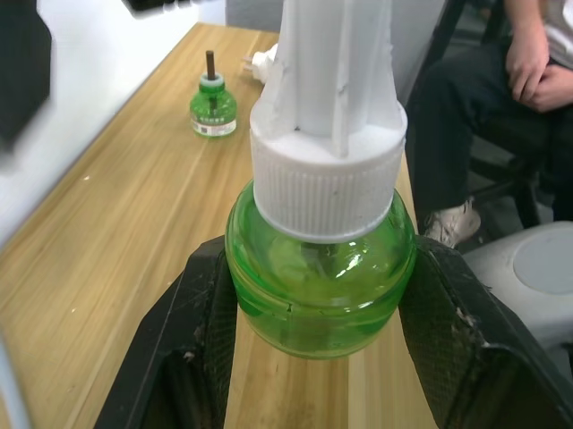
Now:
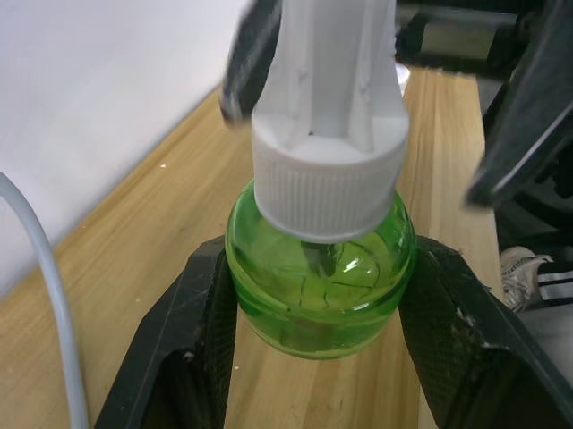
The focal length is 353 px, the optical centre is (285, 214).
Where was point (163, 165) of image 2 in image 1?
[87, 177]
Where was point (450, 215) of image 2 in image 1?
hidden
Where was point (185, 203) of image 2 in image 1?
[114, 210]
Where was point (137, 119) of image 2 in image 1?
[51, 134]
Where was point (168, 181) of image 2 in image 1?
[94, 192]
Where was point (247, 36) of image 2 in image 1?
moved
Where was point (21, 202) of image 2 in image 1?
out of view
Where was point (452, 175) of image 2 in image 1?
hidden
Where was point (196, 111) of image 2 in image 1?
[117, 118]
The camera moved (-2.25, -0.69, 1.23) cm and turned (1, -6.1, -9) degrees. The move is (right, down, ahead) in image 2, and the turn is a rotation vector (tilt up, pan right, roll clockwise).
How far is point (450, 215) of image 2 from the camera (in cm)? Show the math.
Match in image 1: hidden, so can't triangulate
Depth ≈ 26.5 cm
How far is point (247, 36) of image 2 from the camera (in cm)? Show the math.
Match in image 1: it moved, so can't triangulate
Depth ≈ 7.8 cm
